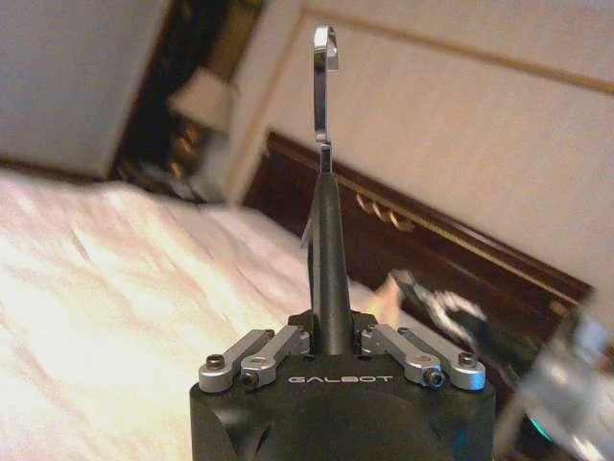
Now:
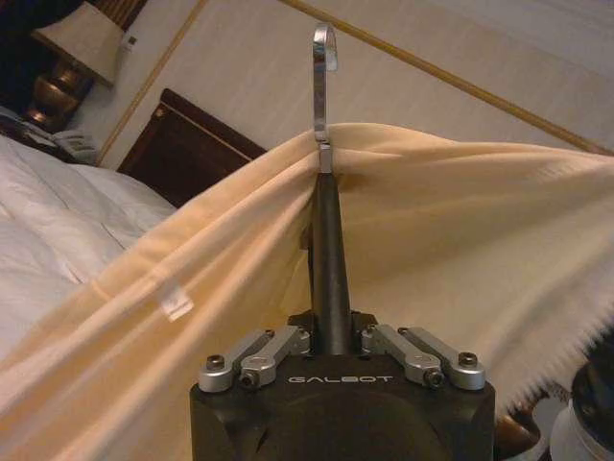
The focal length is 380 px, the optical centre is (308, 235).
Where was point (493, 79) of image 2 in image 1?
[595, 62]
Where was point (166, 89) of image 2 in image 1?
[270, 133]
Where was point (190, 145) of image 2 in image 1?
[294, 177]
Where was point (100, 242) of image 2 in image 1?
[236, 285]
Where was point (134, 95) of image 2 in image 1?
[244, 139]
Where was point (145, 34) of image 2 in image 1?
[248, 86]
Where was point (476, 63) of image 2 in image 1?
[572, 50]
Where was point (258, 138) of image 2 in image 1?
[353, 162]
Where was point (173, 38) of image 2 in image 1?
[270, 84]
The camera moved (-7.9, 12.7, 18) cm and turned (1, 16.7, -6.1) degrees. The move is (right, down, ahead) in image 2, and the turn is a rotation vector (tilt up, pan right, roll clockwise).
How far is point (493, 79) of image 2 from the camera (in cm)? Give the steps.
Match in image 1: (595, 62)
Lens distortion: small
With the camera's turn undone = (595, 62) rotated by (-1, -16.7, 6.1) degrees = (461, 117)
Parallax in y = 117 − 79 = 38 px
Pixels from centre = 117 − 235 = -118 px
Depth = (focal length × move down − pixels from centre × move ahead) ÷ parallax = (380 × 12.7 − (-118) × 18) ÷ 38 = (4826 − (-2124)) ÷ 38 = 6950 ÷ 38 = 182.9 cm
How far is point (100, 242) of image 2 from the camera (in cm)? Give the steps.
Match in image 1: (236, 285)
Lens distortion: small
With the camera's turn undone = (236, 285) rotated by (-1, -16.7, 6.1) degrees = (104, 282)
Parallax in y = 282 − 242 = 40 px
Pixels from centre = 282 − 235 = 47 px
Depth = (focal length × move down − pixels from centre × move ahead) ÷ parallax = (380 × 12.7 − 47 × 18) ÷ 40 = (4826 − 846) ÷ 40 = 3980 ÷ 40 = 99.5 cm
